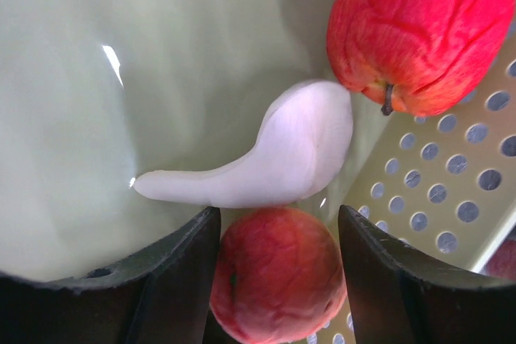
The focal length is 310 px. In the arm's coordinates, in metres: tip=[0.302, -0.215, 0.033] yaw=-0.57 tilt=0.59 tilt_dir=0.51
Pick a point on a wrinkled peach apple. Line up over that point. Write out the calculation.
Wrinkled peach apple: at (279, 286)
Going straight down, the gripper lands at: (279, 211)
Error right in the picture ≈ -0.012 m
Error up in the picture ≈ -0.010 m
Picture right, in the arm's axes = (cos(yaw), sin(yaw)) = (cos(-0.57), sin(-0.57)) = (0.842, -0.540)
Picture up, in the arm's axes = (-sin(yaw), cos(yaw)) = (0.540, 0.842)
Move = error right × picture right + error up × picture up = -0.012 × (0.842, -0.540) + (-0.010) × (0.540, 0.842) = (-0.016, -0.002) m
New position = tip + move = (0.302, -0.215) + (-0.016, -0.002) = (0.286, -0.217) m
Length of the move = √((-0.016)² + (-0.002)²) = 0.016 m
Lined up before the move (within 0.02 m)? 0.016 < 0.02, so yes
